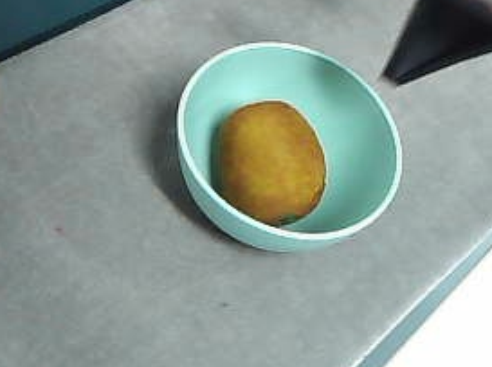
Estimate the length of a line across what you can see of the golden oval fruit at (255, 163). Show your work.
True size ≈ 5.8 cm
Opposite edges: (215, 163), (325, 163)
Size in the image = 325 − 215 = 110 px
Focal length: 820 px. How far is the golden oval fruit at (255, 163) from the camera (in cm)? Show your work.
Distance = focal length × true size / size in the image = 820 × 5.8 / 110 = 43.2 cm
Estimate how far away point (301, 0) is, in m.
0.562
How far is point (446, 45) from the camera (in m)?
0.412
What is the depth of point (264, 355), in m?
0.408
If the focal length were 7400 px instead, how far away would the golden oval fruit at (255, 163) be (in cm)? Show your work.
Distance = focal length × true size / size in the image = 7400 × 5.8 / 110 = 390.2 cm
